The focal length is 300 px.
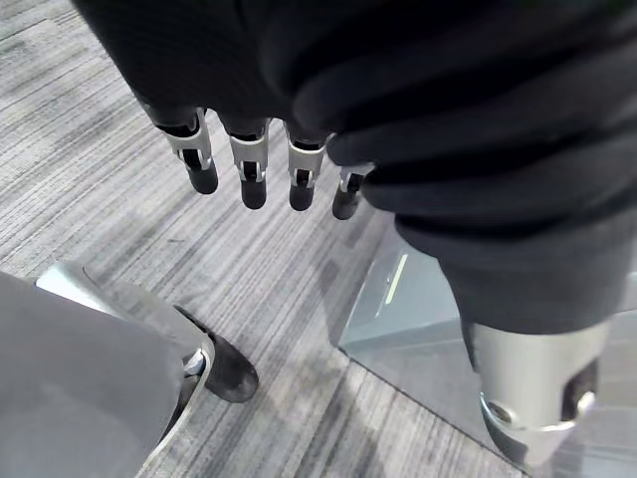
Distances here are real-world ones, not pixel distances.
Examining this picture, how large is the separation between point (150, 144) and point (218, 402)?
476mm

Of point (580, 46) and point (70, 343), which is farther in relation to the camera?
point (70, 343)

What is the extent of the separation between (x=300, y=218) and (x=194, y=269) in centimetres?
22.5

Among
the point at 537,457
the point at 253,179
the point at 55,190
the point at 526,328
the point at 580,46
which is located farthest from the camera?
the point at 55,190

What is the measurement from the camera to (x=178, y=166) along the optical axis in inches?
22.71

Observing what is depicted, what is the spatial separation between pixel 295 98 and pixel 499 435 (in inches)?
5.38

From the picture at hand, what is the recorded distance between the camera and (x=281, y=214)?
0.613 metres

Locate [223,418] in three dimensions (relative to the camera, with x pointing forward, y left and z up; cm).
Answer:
(45.5, 15.4, -25.5)

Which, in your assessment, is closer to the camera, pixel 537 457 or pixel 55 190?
pixel 537 457

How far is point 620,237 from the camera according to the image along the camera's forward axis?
5.1 cm

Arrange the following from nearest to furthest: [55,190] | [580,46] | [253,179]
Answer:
1. [580,46]
2. [253,179]
3. [55,190]

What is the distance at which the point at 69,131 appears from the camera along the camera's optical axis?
531mm

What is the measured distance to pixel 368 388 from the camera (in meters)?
0.543

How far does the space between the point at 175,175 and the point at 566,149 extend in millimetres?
626

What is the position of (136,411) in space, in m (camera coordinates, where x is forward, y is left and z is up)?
(0.137, 0.086, -0.074)

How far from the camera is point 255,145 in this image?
0.458 ft

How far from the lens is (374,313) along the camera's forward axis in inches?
18.83

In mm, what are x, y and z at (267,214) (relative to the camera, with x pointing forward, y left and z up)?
(603, 118, 68)

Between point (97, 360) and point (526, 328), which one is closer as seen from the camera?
point (526, 328)

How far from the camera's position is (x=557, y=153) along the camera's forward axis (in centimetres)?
4.7

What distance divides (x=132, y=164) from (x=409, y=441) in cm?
70.0

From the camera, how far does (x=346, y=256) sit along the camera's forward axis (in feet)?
2.068

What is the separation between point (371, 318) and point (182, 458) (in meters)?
0.334
